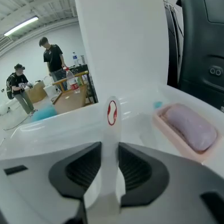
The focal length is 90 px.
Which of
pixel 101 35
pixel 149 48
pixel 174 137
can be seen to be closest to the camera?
pixel 174 137

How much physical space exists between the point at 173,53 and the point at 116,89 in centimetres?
65.3

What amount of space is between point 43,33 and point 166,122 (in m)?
4.416

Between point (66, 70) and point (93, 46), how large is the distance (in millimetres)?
603

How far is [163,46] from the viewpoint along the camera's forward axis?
0.599 ft

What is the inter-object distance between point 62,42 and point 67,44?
0.797ft

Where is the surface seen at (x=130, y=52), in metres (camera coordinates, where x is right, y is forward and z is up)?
(0.046, 0.175, 0.143)

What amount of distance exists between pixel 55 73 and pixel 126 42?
7.189 feet

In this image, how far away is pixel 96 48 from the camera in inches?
6.20

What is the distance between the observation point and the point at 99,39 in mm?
145

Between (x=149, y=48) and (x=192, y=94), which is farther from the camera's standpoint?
(x=192, y=94)

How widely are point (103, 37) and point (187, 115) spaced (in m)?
0.220

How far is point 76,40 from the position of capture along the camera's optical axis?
97.75 inches

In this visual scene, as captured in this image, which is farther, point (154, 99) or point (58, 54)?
point (58, 54)

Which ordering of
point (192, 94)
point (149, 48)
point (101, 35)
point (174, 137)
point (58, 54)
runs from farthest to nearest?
point (58, 54) > point (192, 94) > point (149, 48) > point (101, 35) > point (174, 137)

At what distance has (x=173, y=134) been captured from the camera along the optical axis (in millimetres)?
113

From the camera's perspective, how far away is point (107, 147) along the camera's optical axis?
112mm

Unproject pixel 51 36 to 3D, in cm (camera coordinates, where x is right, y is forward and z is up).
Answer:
(-235.2, 213.0, 279.8)

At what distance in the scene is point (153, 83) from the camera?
0.244 metres

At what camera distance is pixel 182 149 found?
3.90 inches

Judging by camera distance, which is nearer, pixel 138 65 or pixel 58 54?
pixel 138 65

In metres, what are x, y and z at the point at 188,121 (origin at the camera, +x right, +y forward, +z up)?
(0.119, 0.109, -0.019)

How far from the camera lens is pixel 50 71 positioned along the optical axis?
5.594 ft
